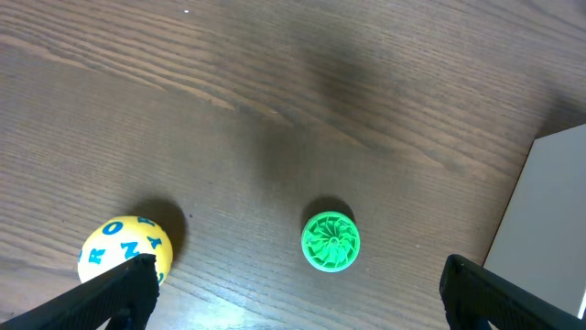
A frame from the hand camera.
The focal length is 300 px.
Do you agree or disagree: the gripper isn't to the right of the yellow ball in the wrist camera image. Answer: disagree
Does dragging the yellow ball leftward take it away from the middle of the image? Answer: yes
